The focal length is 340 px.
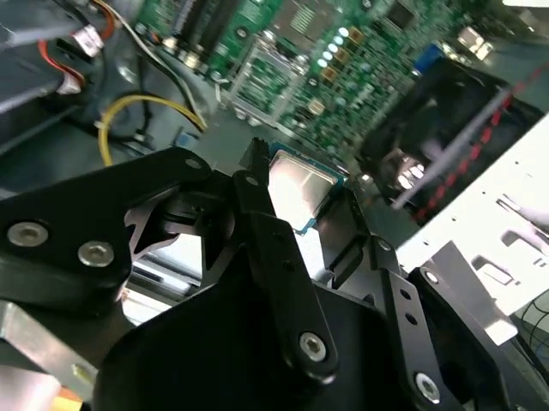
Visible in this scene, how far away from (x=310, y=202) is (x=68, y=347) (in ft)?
0.377

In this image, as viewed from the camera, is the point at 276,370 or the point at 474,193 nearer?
the point at 276,370

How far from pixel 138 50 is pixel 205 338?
0.973 ft

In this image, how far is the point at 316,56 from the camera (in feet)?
0.974

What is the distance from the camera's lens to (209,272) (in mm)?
104

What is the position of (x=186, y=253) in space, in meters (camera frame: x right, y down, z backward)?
(-0.060, 0.035, -0.233)

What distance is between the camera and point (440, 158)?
0.636 feet

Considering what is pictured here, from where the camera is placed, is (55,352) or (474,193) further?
(474,193)

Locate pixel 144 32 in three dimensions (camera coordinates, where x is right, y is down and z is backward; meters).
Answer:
(-0.109, -0.145, -0.286)

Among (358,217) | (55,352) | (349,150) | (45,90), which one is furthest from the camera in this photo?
(349,150)

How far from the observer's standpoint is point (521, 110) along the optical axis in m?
0.182

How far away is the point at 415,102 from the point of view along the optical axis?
26.0 cm

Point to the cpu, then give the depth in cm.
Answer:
(300, 183), 15.2 cm

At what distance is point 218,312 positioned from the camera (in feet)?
0.231

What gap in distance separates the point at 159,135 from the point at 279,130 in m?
0.123

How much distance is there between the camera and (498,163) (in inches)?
7.12

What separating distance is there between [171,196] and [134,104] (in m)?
0.270

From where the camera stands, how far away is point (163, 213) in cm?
10.5
